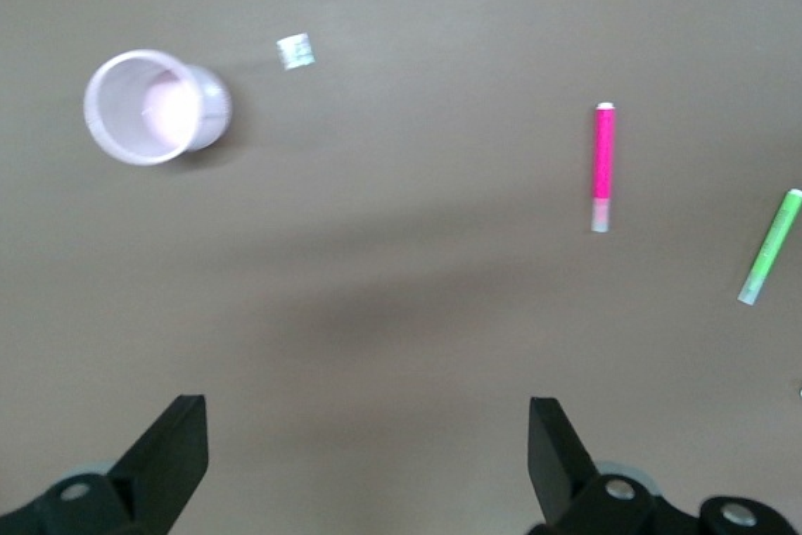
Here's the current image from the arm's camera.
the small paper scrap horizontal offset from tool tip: Left by 96 mm.
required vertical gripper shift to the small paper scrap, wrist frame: Up by 175 mm.
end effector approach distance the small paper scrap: 373 mm.
